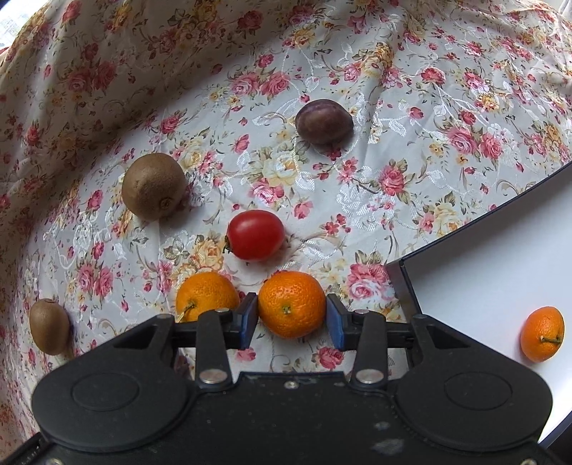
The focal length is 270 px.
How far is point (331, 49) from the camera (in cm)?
21.2
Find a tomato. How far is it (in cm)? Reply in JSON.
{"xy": [255, 233], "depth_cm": 16.3}
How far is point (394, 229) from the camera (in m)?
0.176
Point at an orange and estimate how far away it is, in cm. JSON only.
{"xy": [290, 299], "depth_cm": 12.5}
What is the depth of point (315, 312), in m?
0.127
